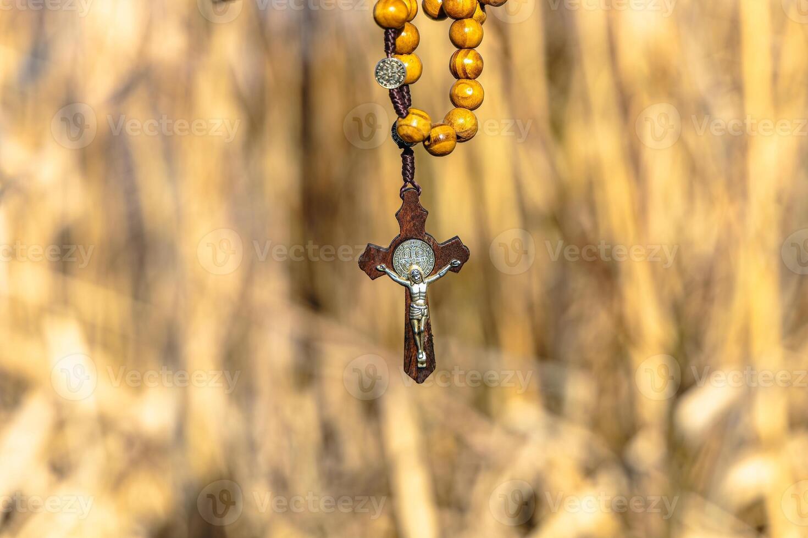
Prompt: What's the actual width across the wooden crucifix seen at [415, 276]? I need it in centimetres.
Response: 2.6 cm

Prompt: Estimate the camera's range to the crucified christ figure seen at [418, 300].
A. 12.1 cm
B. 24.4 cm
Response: B. 24.4 cm

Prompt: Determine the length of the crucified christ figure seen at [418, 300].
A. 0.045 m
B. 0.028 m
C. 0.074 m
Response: B. 0.028 m

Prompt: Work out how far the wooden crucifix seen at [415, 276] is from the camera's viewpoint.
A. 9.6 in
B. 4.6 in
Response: A. 9.6 in

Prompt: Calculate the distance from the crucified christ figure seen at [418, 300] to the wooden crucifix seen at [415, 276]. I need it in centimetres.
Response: 0.7 cm

